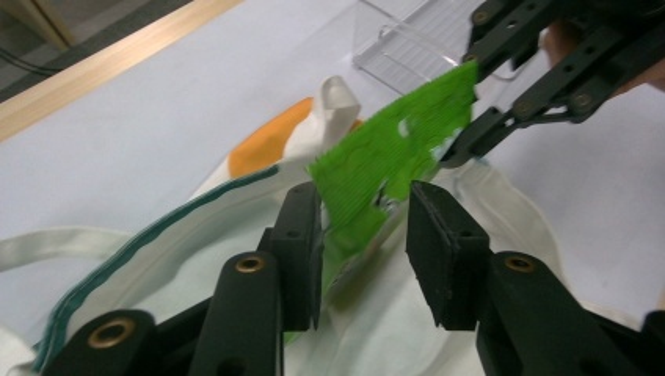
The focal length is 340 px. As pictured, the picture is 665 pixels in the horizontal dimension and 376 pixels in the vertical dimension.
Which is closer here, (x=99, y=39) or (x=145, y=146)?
(x=145, y=146)

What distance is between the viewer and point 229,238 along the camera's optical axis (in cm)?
21.5

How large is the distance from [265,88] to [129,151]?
138 mm

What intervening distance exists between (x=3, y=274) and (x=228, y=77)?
243mm

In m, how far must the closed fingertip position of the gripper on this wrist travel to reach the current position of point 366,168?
0.034

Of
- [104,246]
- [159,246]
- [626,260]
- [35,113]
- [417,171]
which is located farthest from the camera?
[35,113]

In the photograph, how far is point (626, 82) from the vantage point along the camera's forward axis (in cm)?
14.6

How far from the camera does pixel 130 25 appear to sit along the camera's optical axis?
1.317m

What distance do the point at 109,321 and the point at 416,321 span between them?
0.188 metres

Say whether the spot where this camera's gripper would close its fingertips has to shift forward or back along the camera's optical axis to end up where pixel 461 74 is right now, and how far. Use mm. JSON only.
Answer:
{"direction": "forward", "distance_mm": 48}

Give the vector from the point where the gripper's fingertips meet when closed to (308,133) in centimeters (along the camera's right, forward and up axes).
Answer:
(-2.4, 9.2, 4.0)

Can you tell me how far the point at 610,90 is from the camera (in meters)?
0.146

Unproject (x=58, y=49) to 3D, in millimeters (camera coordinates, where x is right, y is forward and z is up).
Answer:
(-1026, 1265, 521)

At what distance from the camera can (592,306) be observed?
25.9 centimetres

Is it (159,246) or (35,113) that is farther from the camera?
(35,113)

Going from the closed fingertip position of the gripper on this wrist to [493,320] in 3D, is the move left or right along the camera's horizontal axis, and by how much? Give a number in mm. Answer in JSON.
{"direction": "right", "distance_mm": 23}

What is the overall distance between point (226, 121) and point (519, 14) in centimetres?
24.8

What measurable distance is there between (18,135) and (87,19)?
1355mm

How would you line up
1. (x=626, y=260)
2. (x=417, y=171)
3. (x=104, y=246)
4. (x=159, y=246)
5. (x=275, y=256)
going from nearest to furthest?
1. (x=275, y=256)
2. (x=417, y=171)
3. (x=159, y=246)
4. (x=104, y=246)
5. (x=626, y=260)

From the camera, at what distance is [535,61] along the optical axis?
370mm

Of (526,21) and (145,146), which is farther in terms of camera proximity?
(145,146)

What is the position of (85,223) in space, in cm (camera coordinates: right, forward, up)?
(-19.7, 26.9, -2.8)

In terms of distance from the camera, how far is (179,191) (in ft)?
0.936

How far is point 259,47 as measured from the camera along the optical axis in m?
0.369

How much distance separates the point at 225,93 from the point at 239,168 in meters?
0.110

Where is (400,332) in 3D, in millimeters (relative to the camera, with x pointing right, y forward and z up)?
(41, 205, -88)

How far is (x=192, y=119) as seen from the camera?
32.0 centimetres
